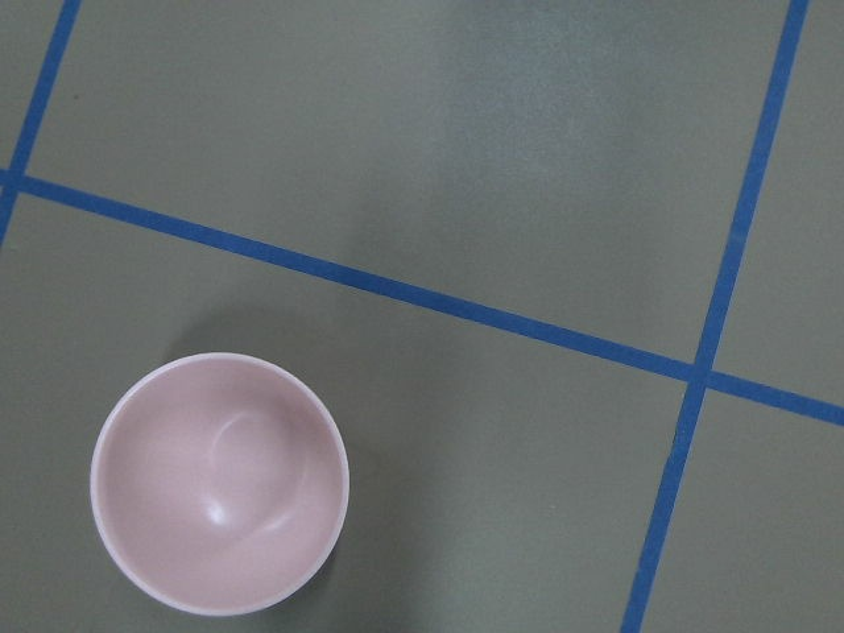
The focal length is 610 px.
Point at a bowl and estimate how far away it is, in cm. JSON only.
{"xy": [216, 480], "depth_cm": 32.9}
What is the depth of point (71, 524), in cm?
34.3
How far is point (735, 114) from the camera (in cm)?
34.9
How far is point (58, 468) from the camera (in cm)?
34.5
